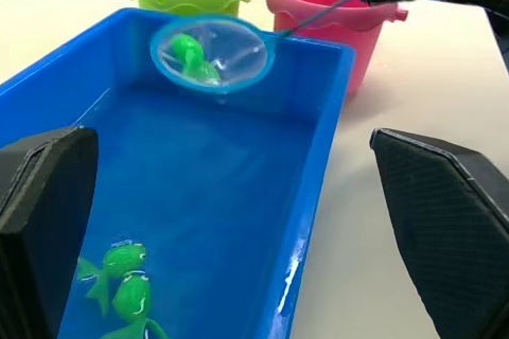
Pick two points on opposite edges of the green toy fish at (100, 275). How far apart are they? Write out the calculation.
True span ≈ 3.6 cm
Edges: (86, 295), (126, 241)
Span in the image = sqrt((126 - 86)^2 + (295 - 241)^2) = 67 px
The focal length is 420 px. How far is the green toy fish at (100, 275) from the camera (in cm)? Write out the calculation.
Distance = focal length * true span / span in the image = 420 * 3.6 / 67 = 22.6 cm
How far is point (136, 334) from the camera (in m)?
0.19
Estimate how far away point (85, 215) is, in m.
0.09
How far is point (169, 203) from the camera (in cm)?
26.6
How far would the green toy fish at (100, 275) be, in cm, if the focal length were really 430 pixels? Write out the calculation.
Distance = focal length * true span / span in the image = 430 * 3.6 / 67 = 23.1 cm
